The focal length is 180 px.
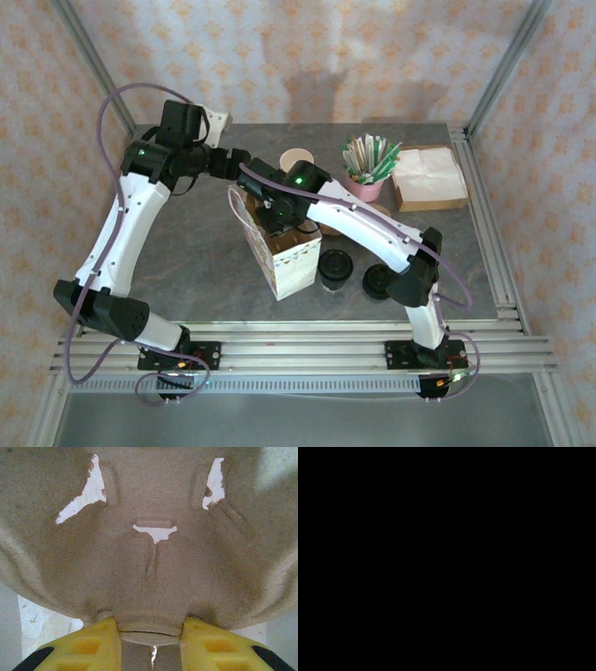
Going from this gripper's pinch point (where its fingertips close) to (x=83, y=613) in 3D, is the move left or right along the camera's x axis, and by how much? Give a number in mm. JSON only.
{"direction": "left", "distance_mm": 34}

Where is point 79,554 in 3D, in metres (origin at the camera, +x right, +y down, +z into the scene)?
(-0.038, -0.001, 0.096)

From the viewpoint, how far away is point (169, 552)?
0.098m

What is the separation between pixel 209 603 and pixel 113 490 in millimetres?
79

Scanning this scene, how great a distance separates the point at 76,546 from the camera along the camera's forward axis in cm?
9.3

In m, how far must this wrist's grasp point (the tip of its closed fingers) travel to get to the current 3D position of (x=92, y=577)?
0.040

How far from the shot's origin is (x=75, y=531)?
90 mm

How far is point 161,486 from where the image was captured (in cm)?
10.1

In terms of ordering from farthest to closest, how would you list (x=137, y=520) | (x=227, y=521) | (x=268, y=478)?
(x=137, y=520) > (x=227, y=521) > (x=268, y=478)

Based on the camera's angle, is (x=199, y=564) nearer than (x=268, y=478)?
No

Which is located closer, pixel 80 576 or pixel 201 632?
pixel 201 632

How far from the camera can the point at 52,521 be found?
7.6 cm

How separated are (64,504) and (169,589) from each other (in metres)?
0.062

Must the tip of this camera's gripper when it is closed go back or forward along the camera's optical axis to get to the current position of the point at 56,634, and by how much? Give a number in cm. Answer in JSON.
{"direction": "forward", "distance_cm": 10.7}

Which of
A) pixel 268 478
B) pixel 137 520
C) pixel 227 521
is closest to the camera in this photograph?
pixel 268 478

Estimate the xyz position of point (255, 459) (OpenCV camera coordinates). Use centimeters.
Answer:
(3.9, -3.7, 6.8)

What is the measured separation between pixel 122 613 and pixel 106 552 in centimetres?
3.4

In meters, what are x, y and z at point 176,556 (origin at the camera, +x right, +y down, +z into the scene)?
(0.014, 0.000, 0.097)

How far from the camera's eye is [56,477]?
0.072m

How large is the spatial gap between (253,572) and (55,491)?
0.288 feet

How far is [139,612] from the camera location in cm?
8.7

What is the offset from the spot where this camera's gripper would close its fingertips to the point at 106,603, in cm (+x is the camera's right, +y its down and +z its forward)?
(-2.4, -1.1, 0.1)

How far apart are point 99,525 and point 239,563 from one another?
0.075m

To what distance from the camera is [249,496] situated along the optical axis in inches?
2.87

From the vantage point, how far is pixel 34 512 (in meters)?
0.068

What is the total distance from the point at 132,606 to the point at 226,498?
6.9 centimetres

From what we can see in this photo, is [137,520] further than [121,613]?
Yes
